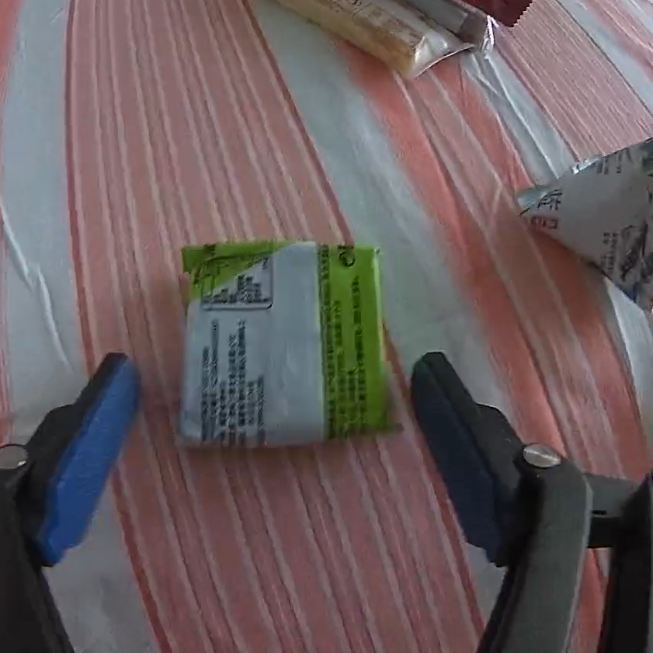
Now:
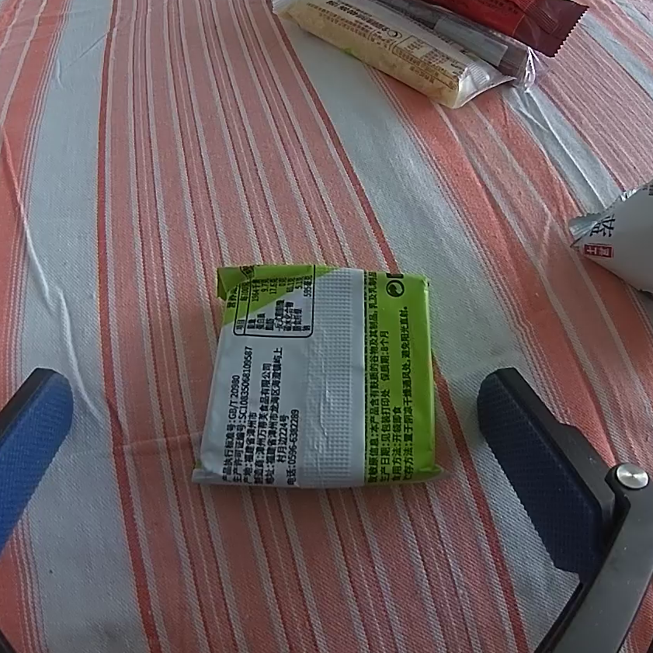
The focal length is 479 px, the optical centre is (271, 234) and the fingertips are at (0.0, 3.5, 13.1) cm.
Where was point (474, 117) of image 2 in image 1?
[432, 85]
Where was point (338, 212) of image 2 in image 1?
[296, 183]
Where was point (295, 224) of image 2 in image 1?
[254, 196]
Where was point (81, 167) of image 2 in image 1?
[50, 144]
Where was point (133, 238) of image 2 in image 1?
[103, 214]
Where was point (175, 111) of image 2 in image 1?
[139, 83]
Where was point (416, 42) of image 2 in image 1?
[375, 9]
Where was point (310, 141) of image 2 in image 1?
[269, 112]
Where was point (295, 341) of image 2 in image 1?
[257, 312]
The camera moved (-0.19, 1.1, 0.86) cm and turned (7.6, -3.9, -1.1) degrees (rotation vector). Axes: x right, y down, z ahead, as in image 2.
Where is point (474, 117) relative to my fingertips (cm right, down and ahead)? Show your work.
In image 1: (432, 85)
Lens distortion: noticeable, but triangulation still works here
With the camera's turn undone = (432, 85) rotated by (-7.6, 3.9, 1.1) degrees = (466, 153)
Shift in y = 153 - 117 = 36 px
Pixels from centre = 153 - 234 = -81 px
Depth = (focal length · move down - pixels from centre · move ahead) / shift = (479 · 1.1 - (-81) · 0.86) / 36 = (526.9 - (-69.66)) / 36 = 596.56 / 36 = 16.6 cm
Right of the camera ≈ 7.7 cm
Down from the camera ≈ -4.4 cm
From the fingertips = (right, down, depth) - fingertips = (7.7, -4.4, 16.6) - (0.0, 3.5, 13.1) = (7.7, -7.9, 3.5) cm
Between the fingers? no
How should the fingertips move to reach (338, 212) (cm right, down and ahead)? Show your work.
In image 1: (296, 183)
Lens distortion: small
With the camera's turn undone = (296, 183) rotated by (-7.6, 3.9, 1.1) degrees = (329, 247)
Shift in y = 247 - 212 = 35 px
Pixels from centre = 247 - 234 = 13 px
Depth = (focal length · move down - pixels from centre · move ahead) / shift = (479 · 1.1 - 13 · 0.86) / 35 = (526.9 - 11.18) / 35 = 515.72 / 35 = 14.7 cm
Right of the camera = (x - centre x) · depth / focal length = (338 - 271) · 14.7 / 479 = 2.1 cm
Down from the camera = (y - centre y) · depth / focal length = (212 - 234) · 14.7 / 479 = -0.7 cm
From the fingertips = (right, down, depth) - fingertips = (2.1, -0.7, 14.7) - (0.0, 3.5, 13.1) = (2.1, -4.2, 1.6) cm
Between the fingers? no
